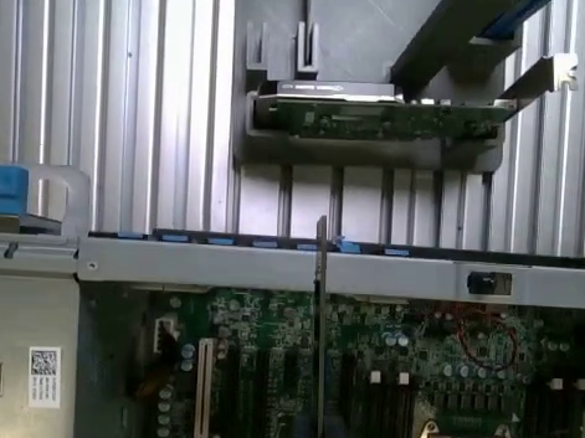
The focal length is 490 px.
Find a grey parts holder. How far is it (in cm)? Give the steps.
Pixel: (331, 35)
Opposite edges: (235, 70), (503, 79)
Apparent size = √((503 - 235)² + (79 - 70)²) = 268 px
Actual size ≈ 20.6 cm
Distance = focal length × actual size / apparent size = 490 × 20.6 / 268 = 37.7 cm
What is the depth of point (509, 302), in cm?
21.2
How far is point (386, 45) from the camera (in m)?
0.365
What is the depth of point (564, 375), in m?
0.370
